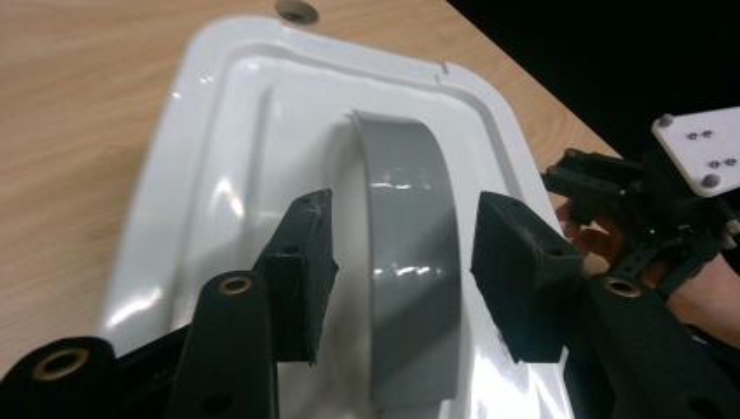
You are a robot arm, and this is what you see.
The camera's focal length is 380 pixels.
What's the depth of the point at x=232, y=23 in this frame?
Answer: 7.7 in
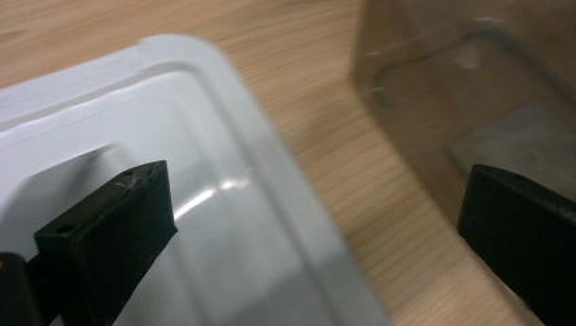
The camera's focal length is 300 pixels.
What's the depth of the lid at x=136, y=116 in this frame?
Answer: 6.2 in
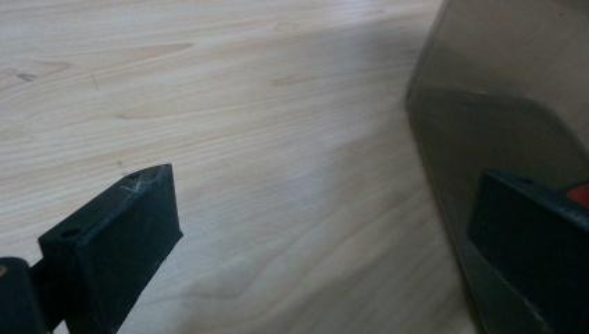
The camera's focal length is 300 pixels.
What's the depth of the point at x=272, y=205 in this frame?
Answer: 5.7 in
